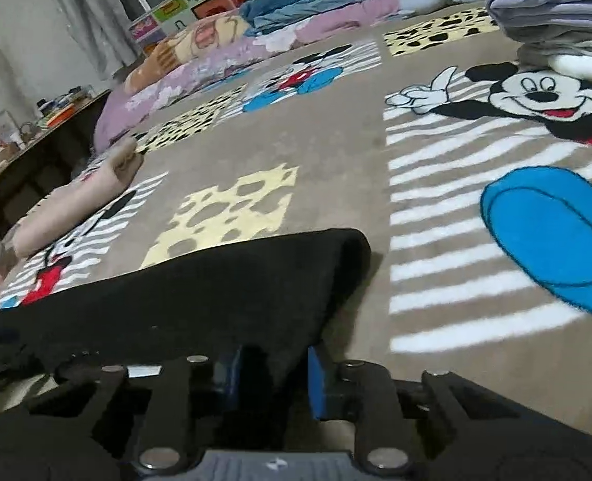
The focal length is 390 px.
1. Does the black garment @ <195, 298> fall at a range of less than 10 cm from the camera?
no
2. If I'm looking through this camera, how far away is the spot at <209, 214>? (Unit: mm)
345
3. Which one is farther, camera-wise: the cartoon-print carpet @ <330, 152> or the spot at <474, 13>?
spot at <474, 13>
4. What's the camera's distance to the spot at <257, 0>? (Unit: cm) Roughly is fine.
107
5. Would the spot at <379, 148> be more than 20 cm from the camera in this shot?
yes
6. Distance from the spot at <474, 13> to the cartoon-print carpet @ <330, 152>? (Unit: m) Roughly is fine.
0.54
